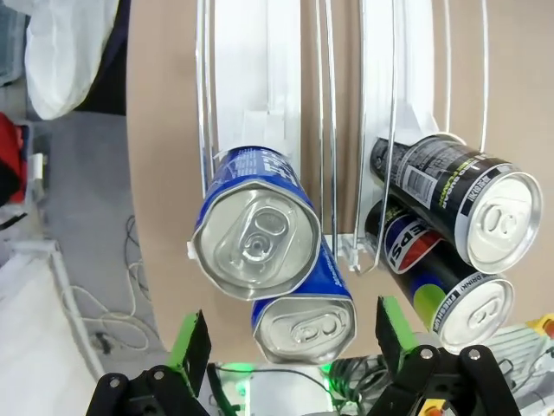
Which is nearer to the camera, would you say: the spot at (x=120, y=161) or the spot at (x=415, y=26)?
Answer:
spot at (x=415, y=26)
camera-to-spot at (x=361, y=99) minus camera-to-spot at (x=467, y=214)? In centimeters, please.
Answer:
11.1
Can you tell how far the spot at (x=244, y=210) is from the camera? In centimeters, please.
Answer:
11.6
distance from the spot at (x=467, y=214) to the spot at (x=120, y=161)? In centimeters, please.
Answer:
125.9
Am I right that the spot at (x=189, y=356) is closer to the camera than the spot at (x=248, y=331), or not?
Answer:
Yes.
How long would a straight line from the spot at (x=189, y=356) to the spot at (x=361, y=99) be? In centimeters, please.
Answer:
22.2
